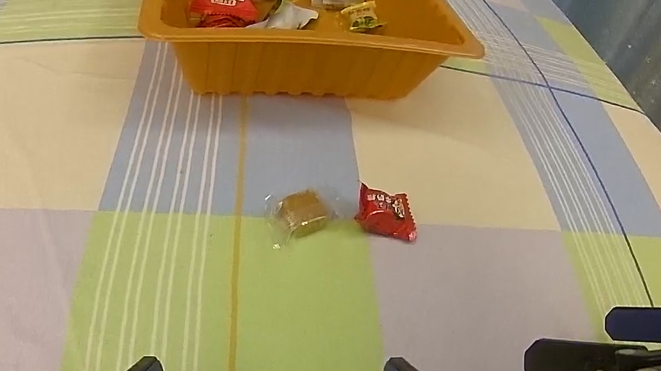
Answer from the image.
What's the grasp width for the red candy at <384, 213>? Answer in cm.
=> 2.2 cm.
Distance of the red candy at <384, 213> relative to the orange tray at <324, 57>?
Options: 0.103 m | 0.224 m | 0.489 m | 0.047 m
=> 0.103 m
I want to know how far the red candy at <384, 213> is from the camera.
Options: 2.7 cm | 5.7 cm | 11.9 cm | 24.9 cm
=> 24.9 cm
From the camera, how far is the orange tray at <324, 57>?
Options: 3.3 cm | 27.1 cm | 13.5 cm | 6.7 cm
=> 27.1 cm
